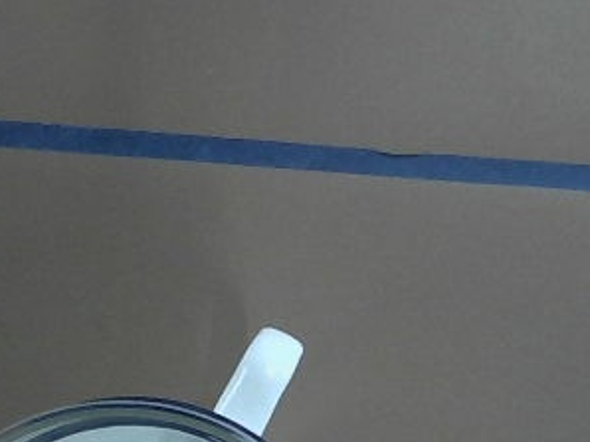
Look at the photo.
Work out how far the surface at x=416, y=302 is from the camera's viewpoint. Answer in a sentence.

The surface at x=416, y=302 is at a depth of 33.1 cm.

depth from camera for the surface at x=335, y=131
Answer in a sentence.

From the viewpoint of this photo, the surface at x=335, y=131 is 34.2 cm away.

how far away is the surface at x=446, y=90 from the camera in this shot
Answer in a sentence.

From the viewpoint of this photo, the surface at x=446, y=90 is 34.6 cm away.

